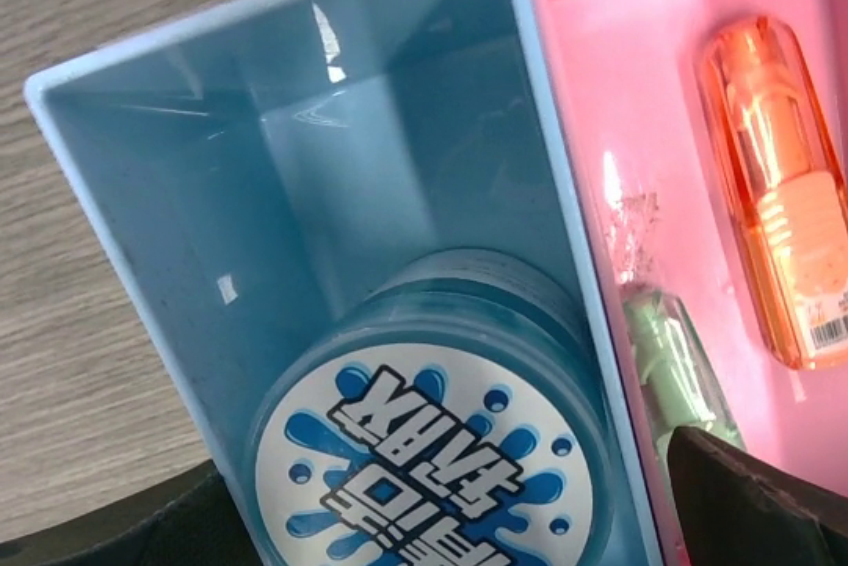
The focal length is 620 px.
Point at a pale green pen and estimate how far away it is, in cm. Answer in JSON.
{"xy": [677, 367], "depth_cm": 15.1}
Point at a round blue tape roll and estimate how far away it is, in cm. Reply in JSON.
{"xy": [427, 508], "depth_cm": 10.0}
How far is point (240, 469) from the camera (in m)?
0.110
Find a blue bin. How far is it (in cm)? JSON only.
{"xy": [188, 251], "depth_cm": 11.3}
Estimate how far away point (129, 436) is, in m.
0.186
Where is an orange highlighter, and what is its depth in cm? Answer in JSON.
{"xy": [793, 195], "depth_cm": 14.4}
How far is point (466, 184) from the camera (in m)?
0.155
